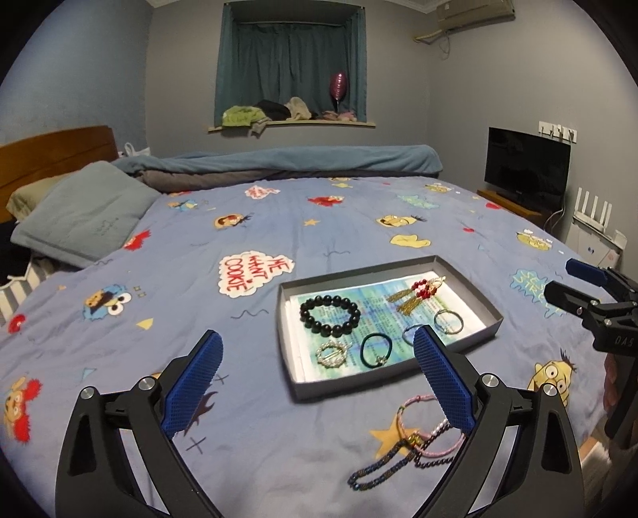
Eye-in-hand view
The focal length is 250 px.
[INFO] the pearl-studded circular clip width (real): 0.039 meters.
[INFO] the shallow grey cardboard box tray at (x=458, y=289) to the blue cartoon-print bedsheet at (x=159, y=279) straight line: 0.563 meters.
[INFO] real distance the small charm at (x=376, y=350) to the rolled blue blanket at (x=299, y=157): 1.092 meters.
